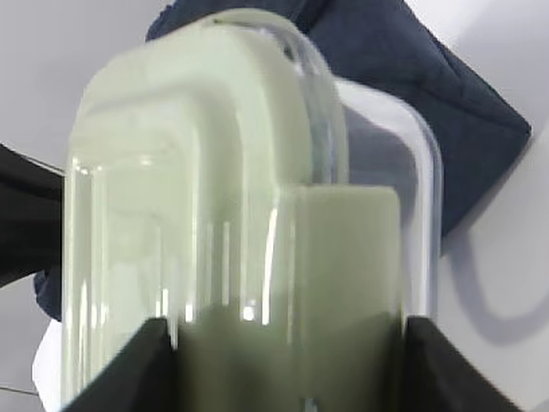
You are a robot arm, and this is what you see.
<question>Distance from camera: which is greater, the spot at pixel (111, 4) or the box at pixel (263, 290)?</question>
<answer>The spot at pixel (111, 4) is further away.</answer>
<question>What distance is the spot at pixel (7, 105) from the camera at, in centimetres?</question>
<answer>About 103.7 cm from the camera.</answer>
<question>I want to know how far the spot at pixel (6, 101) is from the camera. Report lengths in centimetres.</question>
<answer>103.5 cm or so.</answer>
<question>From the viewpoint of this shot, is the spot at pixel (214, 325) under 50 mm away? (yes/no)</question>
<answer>No</answer>
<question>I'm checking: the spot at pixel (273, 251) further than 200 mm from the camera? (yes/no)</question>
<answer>No</answer>
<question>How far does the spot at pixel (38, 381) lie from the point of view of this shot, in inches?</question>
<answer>That's 31.2 in.</answer>
